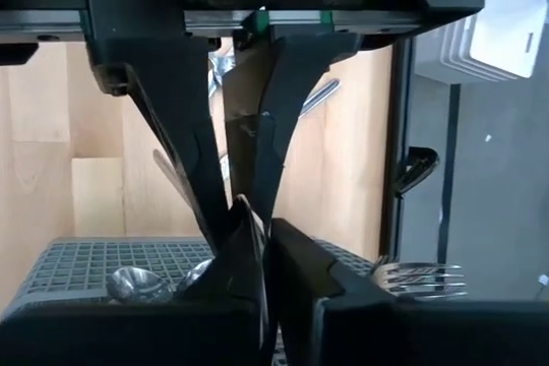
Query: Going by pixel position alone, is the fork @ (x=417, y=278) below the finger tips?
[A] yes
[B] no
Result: A
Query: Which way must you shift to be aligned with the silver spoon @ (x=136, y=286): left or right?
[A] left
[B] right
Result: A
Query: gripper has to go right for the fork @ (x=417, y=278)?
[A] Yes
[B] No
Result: A
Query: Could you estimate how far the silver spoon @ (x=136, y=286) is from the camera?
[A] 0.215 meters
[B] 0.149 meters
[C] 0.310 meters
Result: A
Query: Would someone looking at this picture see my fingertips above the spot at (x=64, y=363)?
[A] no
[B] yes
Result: B
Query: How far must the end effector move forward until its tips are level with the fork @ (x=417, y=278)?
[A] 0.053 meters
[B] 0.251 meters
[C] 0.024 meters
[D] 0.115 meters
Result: D
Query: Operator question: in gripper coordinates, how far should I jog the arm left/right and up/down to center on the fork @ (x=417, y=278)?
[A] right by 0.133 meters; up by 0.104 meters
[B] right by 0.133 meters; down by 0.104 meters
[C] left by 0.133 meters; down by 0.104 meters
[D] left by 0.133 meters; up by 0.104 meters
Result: B
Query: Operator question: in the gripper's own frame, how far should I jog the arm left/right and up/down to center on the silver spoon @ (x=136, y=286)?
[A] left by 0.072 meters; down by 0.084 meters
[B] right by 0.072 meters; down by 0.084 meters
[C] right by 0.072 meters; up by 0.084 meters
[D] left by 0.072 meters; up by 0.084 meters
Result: A
